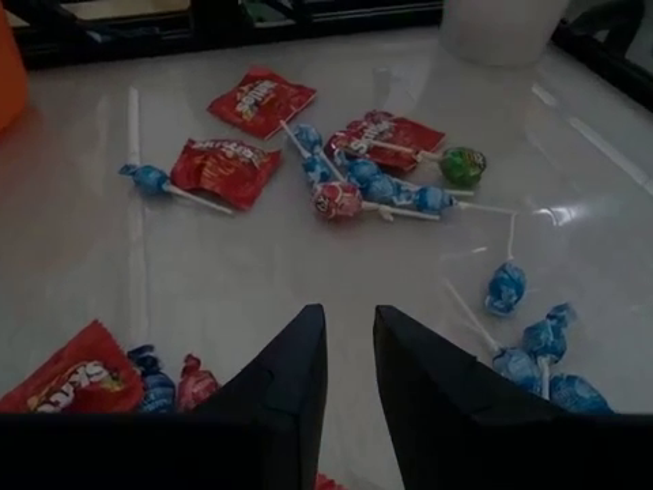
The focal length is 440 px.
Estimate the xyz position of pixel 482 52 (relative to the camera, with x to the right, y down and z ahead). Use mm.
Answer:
(162, -201, 467)

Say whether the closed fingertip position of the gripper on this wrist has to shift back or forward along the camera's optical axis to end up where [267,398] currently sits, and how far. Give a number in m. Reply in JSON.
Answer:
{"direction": "back", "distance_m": 0.048}

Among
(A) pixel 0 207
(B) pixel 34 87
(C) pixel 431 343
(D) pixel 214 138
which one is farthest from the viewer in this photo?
(B) pixel 34 87

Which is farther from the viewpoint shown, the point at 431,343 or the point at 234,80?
the point at 234,80

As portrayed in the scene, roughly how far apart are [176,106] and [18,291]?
21.4 cm

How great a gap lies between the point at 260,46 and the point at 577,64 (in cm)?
34.2

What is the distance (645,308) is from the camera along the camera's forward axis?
0.269 m

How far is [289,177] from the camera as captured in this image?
33.8 cm

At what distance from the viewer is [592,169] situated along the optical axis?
35.9 cm

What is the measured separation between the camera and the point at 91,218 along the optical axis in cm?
30.1

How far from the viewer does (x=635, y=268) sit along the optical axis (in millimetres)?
290

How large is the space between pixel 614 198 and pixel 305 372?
0.348 metres

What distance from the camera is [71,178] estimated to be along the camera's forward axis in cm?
32.7

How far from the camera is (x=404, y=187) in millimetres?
320

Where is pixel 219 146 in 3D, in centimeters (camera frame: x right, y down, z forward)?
(-8.2, -7.5, 33.3)

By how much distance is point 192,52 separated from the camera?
1.547 feet

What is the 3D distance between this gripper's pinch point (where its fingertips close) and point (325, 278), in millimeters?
166

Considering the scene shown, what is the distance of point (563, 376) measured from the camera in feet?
0.734

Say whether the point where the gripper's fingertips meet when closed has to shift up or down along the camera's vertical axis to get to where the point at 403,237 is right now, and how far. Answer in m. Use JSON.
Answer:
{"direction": "up", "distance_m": 0.024}

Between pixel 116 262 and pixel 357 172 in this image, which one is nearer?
pixel 116 262

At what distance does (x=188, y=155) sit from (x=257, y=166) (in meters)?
0.052

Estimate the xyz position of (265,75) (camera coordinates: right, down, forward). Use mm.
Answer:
(-59, -163, 425)

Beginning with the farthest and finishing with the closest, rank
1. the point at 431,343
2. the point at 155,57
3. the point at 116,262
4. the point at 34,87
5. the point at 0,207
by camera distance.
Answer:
the point at 155,57 > the point at 34,87 > the point at 0,207 > the point at 116,262 > the point at 431,343

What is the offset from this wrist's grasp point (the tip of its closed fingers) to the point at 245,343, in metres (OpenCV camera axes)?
(-0.052, 0.035, 0.133)

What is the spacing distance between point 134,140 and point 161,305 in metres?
0.174

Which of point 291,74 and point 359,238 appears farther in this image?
point 291,74

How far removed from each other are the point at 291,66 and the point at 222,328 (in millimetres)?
314
